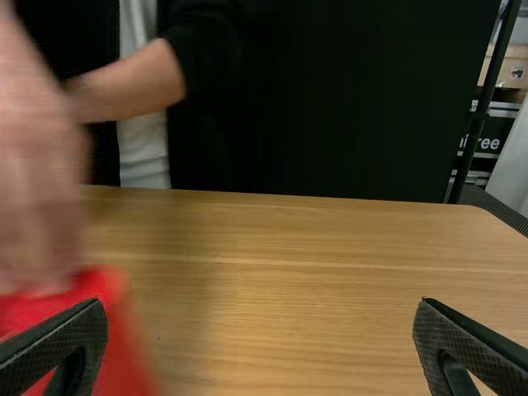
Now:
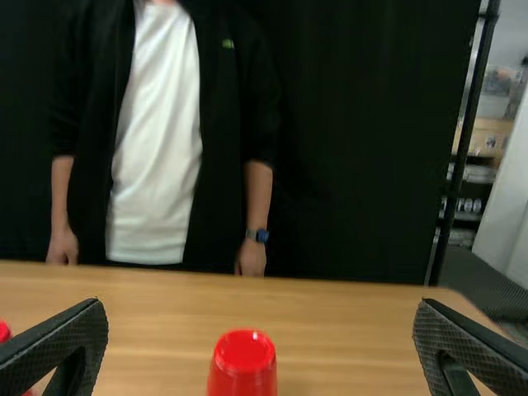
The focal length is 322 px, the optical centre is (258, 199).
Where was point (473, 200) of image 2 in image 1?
[490, 140]
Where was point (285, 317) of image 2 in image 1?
[295, 227]
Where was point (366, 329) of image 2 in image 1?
[384, 238]
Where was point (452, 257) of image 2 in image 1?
[465, 195]
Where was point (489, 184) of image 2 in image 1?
[511, 118]
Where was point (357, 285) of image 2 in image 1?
[373, 201]
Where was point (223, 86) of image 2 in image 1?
out of view
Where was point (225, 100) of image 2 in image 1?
out of view
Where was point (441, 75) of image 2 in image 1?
out of view
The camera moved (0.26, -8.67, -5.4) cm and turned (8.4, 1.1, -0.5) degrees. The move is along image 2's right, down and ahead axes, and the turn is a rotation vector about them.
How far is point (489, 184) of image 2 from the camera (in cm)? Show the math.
Match in image 1: (511, 118)
Lens distortion: small
Without the rotation = (511, 118) rotated by (-8.4, -1.1, 0.5) degrees = (496, 170)
Shift in y = 170 - 184 = -14 px
Pixels from centre = 170 - 199 = -29 px
Depth = (focal length * move down - pixels from centre * move ahead) / shift = (322 * (-8.67) - (-29) * (-5.4)) / (-14) = (-2791.74 - 156.6) / (-14) = -2948.34 / (-14) = 210.6 cm
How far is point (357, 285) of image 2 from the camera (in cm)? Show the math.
Match in image 1: (373, 201)
Lens distortion: small
Without the rotation = (373, 201) rotated by (-8.4, -1.1, 0.5) degrees = (367, 249)
Shift in y = 249 - 285 = -36 px
Pixels from centre = 249 - 199 = 50 px
Depth = (focal length * move down - pixels from centre * move ahead) / shift = (322 * (-8.67) - 50 * (-5.4)) / (-36) = (-2791.74 - (-270)) / (-36) = -2521.74 / (-36) = 70.0 cm
